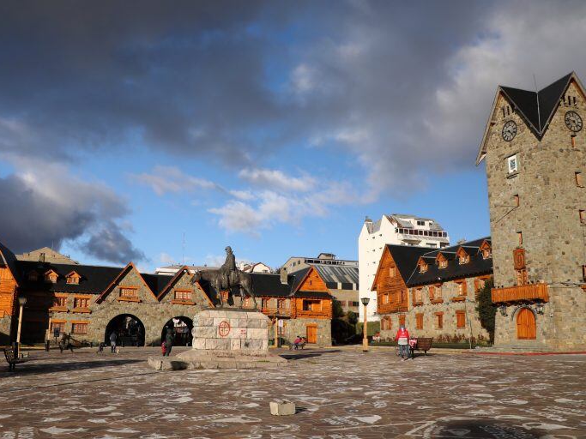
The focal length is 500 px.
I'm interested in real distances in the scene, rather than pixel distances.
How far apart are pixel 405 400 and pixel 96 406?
7.20 metres

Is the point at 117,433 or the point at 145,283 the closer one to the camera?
the point at 117,433

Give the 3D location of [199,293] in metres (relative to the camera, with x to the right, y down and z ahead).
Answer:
(-11.30, 8.98, 60.98)

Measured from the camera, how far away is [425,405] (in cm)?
1132

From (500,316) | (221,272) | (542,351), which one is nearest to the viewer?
(221,272)

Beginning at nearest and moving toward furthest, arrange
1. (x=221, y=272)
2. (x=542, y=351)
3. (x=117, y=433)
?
(x=117, y=433) → (x=221, y=272) → (x=542, y=351)

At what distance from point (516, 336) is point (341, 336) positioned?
126 ft

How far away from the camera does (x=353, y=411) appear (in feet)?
34.8

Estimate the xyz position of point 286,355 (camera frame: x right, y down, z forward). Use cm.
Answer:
(-40, 914, 3382)

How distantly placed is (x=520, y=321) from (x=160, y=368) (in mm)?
29198

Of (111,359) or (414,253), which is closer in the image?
(111,359)

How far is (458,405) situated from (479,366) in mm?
11821

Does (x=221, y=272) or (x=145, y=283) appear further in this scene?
(x=145, y=283)

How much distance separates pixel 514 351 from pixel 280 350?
1914cm

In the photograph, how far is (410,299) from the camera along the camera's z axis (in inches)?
2251

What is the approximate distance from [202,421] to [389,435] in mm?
3630

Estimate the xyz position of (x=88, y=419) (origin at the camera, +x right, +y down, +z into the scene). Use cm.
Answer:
(-399, 391, 987)

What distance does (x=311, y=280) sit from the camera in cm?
6479

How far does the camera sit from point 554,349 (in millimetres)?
35077

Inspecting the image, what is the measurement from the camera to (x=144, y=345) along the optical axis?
57.8 metres

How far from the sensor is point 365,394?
43.7 ft

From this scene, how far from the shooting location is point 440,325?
51265 mm

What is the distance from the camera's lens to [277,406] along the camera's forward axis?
1009cm
